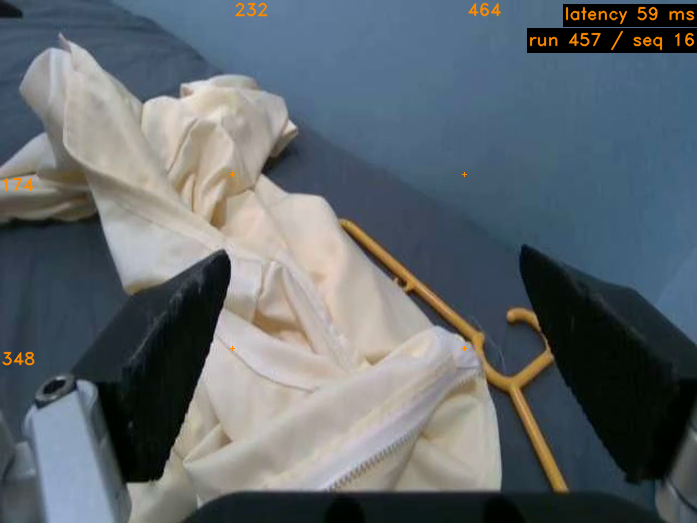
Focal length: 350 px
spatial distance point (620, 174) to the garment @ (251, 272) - 503 millimeters
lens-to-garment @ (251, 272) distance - 294 millimeters
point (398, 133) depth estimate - 649 millimeters
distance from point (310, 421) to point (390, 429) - 52 millimeters
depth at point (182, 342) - 88 millimeters
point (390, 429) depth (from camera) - 233 millimeters
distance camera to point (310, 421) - 228 millimeters
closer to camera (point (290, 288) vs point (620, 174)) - Point (290, 288)
